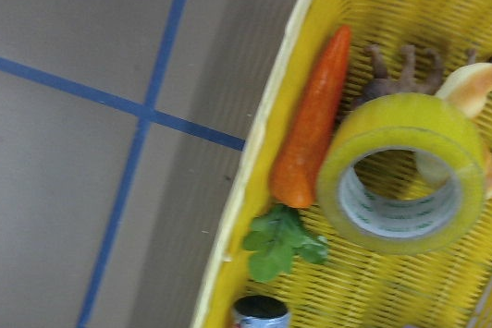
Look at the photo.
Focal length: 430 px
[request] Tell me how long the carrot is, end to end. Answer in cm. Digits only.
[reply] 13.4
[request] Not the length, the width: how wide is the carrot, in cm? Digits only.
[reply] 3.0
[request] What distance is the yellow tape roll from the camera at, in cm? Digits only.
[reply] 27.5
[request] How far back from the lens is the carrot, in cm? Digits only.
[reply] 33.3
